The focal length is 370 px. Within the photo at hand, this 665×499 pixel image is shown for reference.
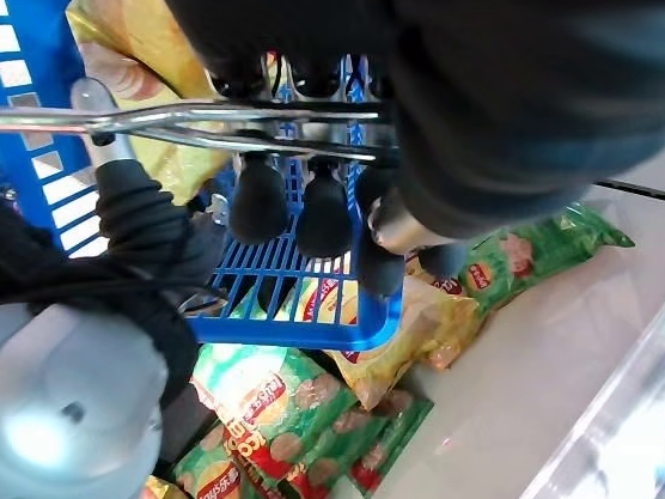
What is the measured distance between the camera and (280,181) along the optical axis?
0.13 m

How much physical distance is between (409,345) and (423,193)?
45.3 centimetres

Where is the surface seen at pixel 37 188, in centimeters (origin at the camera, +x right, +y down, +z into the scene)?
(-22.1, -4.5, 28.0)

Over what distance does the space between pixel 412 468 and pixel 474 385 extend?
0.450 ft

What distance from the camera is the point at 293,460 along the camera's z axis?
0.52 metres

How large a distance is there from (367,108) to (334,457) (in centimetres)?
52.6

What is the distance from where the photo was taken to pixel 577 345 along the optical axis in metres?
0.42

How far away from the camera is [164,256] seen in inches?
7.12

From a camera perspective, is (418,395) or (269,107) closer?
(269,107)

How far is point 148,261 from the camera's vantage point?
0.574ft

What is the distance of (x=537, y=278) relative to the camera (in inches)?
19.18

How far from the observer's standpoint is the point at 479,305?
50.1cm

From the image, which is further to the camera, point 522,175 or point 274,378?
point 274,378

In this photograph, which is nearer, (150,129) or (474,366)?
(150,129)

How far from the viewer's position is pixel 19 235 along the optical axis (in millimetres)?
151

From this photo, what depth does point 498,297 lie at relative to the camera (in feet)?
1.64

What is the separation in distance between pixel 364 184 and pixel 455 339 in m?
0.43

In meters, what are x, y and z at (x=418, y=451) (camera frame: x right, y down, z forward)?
(0.115, 0.272, 0.495)

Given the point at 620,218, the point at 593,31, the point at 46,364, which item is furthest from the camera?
the point at 620,218

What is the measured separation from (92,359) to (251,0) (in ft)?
0.36

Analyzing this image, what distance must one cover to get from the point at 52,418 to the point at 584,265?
530 millimetres

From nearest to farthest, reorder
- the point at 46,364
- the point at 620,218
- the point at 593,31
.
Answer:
the point at 593,31, the point at 46,364, the point at 620,218

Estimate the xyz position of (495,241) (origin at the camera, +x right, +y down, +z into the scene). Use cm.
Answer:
(22.2, -1.1, 51.6)
